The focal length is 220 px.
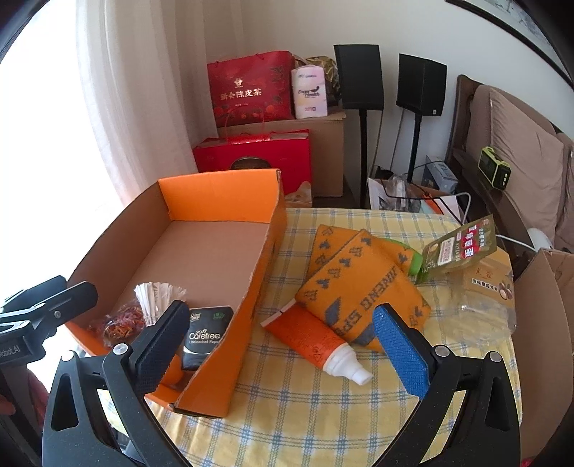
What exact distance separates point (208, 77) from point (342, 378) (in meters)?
0.715

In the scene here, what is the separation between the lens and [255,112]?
1.777ft

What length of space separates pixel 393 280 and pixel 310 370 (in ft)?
0.420

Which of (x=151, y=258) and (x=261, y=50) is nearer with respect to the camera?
(x=151, y=258)

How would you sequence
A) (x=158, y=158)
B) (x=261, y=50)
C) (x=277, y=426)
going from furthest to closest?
(x=261, y=50)
(x=158, y=158)
(x=277, y=426)

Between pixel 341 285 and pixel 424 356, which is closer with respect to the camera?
pixel 424 356

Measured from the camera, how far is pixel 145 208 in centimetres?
33.7

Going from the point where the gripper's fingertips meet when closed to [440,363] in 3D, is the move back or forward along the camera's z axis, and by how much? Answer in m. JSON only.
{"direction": "back", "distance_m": 0.076}

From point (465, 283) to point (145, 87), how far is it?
616 mm

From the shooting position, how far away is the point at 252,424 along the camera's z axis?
151mm

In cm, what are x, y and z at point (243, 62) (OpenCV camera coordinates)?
(-10.2, -47.6, 45.2)

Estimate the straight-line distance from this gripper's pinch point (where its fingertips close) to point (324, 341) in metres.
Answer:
0.087

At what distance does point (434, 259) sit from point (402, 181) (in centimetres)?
44.6

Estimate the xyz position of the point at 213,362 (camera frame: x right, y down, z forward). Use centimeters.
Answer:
(-4.6, 8.3, 12.7)

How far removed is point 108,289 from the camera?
10.09 inches

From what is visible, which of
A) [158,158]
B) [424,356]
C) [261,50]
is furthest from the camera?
[261,50]

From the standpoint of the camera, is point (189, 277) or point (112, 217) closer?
point (189, 277)

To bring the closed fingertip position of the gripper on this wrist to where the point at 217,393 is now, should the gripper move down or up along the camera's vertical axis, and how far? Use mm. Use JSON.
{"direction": "down", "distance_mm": 86}

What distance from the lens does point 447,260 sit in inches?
8.35

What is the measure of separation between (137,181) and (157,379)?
0.405 meters

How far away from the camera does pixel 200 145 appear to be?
22.27 inches

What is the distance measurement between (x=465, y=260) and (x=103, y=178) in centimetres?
55.2

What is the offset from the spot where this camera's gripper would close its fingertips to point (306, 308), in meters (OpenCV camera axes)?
(0.025, 0.037, 0.092)

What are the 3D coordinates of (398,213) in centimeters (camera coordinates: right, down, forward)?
(20.4, -4.4, 34.6)

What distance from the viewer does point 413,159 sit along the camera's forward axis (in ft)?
2.512

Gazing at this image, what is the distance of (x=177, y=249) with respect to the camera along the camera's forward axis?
341mm

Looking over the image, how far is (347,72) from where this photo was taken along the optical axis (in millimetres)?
497
